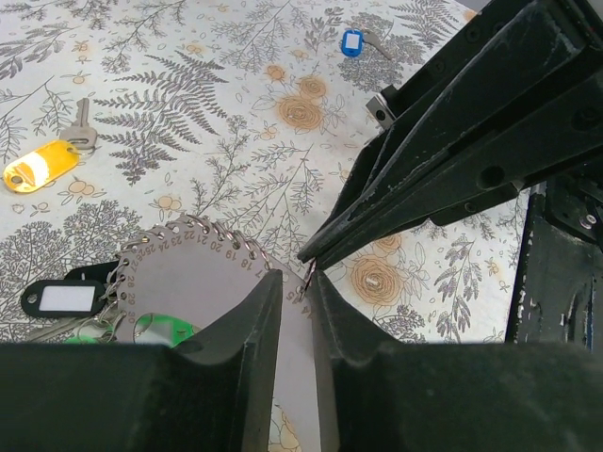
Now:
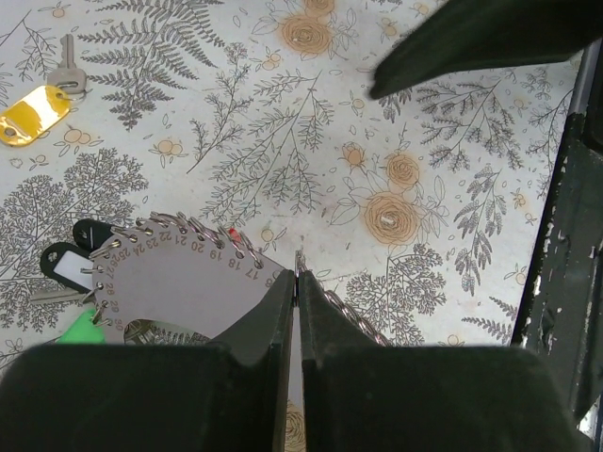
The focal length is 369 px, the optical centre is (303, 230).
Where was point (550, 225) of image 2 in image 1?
[522, 292]
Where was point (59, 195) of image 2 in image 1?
[57, 241]
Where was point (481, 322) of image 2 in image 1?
hidden
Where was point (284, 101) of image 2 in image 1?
[278, 168]
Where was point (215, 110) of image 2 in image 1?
[214, 172]
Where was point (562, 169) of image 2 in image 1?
[529, 242]
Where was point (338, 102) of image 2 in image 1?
[328, 172]
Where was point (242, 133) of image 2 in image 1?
[238, 194]
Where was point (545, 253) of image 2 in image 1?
[520, 319]
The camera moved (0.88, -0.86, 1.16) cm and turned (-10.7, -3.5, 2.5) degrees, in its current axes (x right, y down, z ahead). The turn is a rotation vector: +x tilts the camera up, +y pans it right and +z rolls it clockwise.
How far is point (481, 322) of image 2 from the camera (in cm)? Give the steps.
In image 1: hidden, so can't triangulate
Depth by eye ≈ 24.5 cm
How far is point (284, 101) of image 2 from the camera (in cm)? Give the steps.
In image 1: (278, 168)
Lens distortion: small
Corrected for the turn = (278, 168) rotated by (10.7, 3.5, -2.5) degrees = (296, 95)
Parallax in x = 296 − 284 = 12 px
Pixels from centre = 296 − 303 = -7 px
Depth = (focal length × move right − pixels from centre × move ahead) / parallax = (369 × 0.88 − (-7) × 1.16) / 12 = (324.72 − (-8.12)) / 12 = 332.84 / 12 = 27.7 cm
